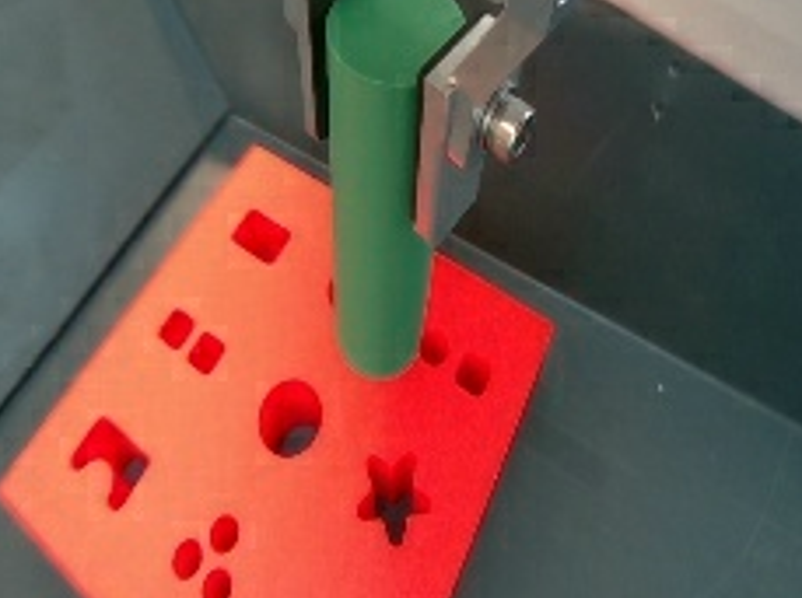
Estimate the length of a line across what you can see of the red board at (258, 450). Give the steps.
Real size ≈ 22.7 cm
Opposite edges: (98, 354), (458, 570)
Size in pixels = √((458 - 98)² + (570 - 354)²) = 420 px
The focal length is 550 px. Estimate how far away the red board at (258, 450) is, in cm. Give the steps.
Distance from the camera = focal length × real size / size in pixels = 550 × 22.7 / 420 = 29.7 cm
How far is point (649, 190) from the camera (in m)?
0.322
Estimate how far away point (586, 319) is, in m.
0.375
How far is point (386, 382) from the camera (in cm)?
30.9
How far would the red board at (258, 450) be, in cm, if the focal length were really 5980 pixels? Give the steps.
Distance from the camera = focal length × real size / size in pixels = 5980 × 22.7 / 420 = 323.2 cm
